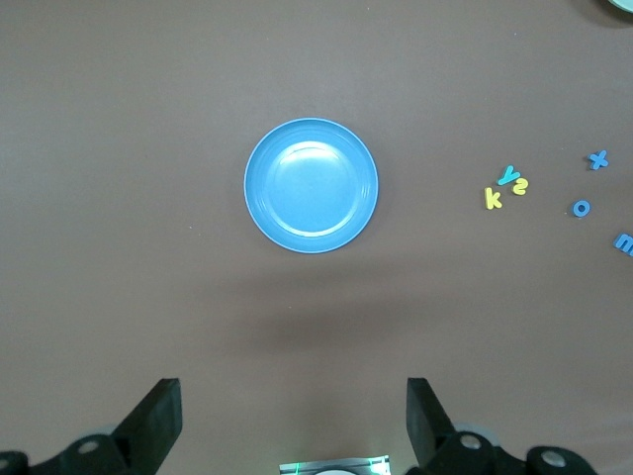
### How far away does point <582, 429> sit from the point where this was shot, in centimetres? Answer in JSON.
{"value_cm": 65.2}

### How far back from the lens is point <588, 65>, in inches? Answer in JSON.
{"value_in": 21.7}

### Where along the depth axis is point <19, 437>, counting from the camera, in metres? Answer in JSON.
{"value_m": 0.660}

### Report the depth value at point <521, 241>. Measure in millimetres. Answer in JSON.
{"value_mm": 597}

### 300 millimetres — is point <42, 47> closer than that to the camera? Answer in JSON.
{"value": false}

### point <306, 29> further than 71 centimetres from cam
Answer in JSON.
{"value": false}

